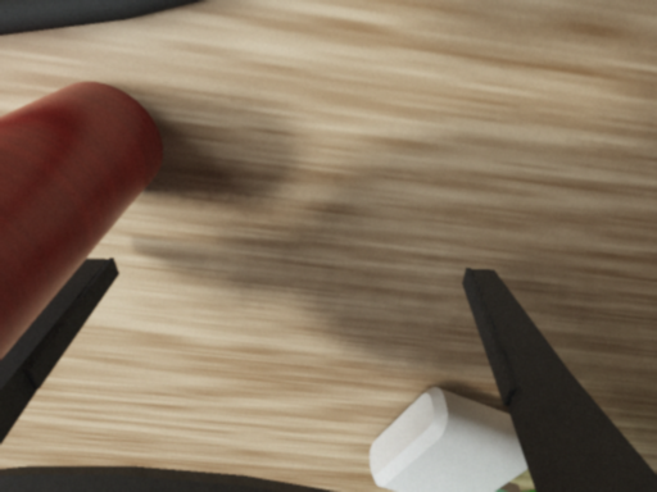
(1) How far should I advance the hand so its fingertips are level with the spot at pixel (307,57)?
Solution: 1.2 cm
(2) In the approach direction, what's the distance between the fingertips and the spot at pixel (327,424)?
Solution: 0.9 cm
(3) Please estimate how far the spot at pixel (200,372) lies ahead of the gripper tips along its pointing axis.
Solution: 0.9 cm
(4) Please report the distance between the lens and the plug.
[A] 12.1 cm
[B] 7.0 cm
[C] 4.1 cm
[D] 2.4 cm
Solution: [A] 12.1 cm
(5) how much left or right till im lined up with the plug
[A] 4.4 cm right
[B] 4.4 cm left
Solution: [A] 4.4 cm right
